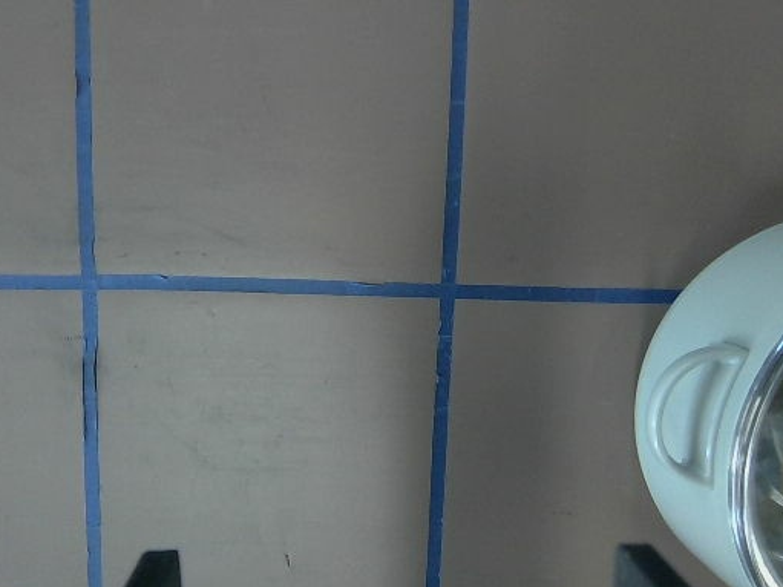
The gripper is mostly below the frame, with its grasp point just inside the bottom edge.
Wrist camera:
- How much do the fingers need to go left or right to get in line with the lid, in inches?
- Right: 8.3 inches.
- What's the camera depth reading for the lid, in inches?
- ~14.0 inches.
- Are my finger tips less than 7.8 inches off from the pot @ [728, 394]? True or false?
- False.
